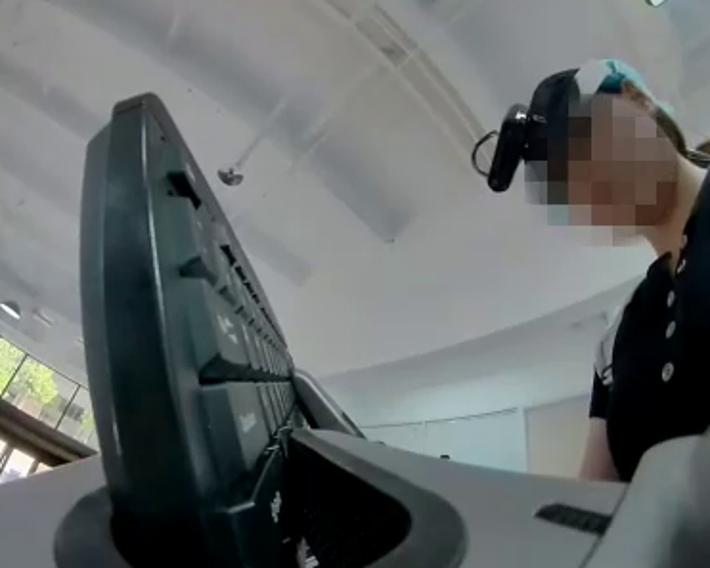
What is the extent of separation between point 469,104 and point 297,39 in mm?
1303

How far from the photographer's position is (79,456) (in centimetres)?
35.6

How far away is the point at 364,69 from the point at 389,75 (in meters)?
0.182

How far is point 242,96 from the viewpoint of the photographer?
203.3 cm

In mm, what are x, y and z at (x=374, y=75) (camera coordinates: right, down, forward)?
(227, -1505, 1932)

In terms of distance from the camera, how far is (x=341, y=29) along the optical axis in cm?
169.1

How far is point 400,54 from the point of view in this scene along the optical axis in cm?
175.5

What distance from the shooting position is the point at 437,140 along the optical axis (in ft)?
7.553

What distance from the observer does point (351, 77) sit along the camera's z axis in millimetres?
1962

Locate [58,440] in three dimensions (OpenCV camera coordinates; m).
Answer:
(-0.571, 0.334, 0.333)

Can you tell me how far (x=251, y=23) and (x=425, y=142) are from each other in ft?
5.272

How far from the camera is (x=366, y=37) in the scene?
5.507ft

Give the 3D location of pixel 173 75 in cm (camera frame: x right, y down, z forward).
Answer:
(-138.7, -183.3, 181.3)

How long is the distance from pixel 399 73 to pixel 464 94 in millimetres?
481

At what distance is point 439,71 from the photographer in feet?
5.972

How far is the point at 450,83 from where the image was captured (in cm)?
187.7
